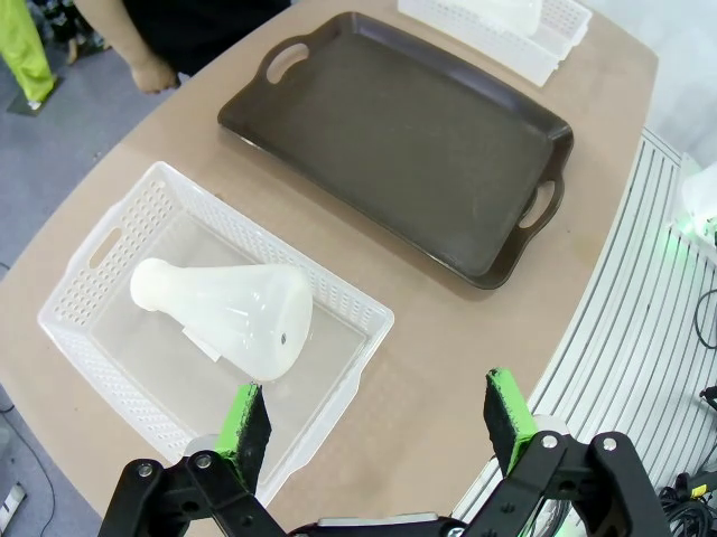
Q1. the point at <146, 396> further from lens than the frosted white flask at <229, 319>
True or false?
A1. True

